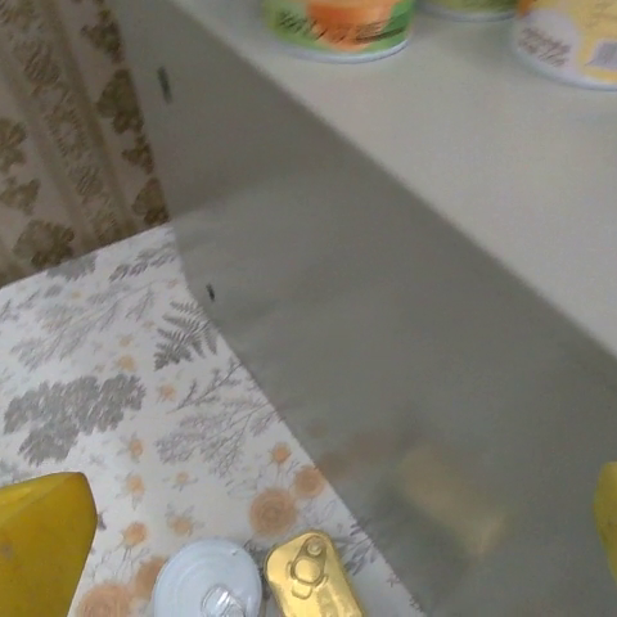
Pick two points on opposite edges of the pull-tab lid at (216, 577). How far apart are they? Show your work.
Actual span ≈ 7.0 cm
Edge pixels: (158, 577), (259, 577)
Apparent span = 259 - 158 = 101 px
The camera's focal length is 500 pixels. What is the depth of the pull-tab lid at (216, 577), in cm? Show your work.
Distance = focal length * actual span / apparent span = 500 * 7.0 / 101 = 34.7 cm
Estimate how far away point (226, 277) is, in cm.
42.2
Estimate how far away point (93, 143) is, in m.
0.547
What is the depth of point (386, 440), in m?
0.293
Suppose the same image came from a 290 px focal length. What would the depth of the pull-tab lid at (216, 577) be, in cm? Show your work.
Distance = focal length * actual span / apparent span = 290 * 7.0 / 101 = 20.1 cm
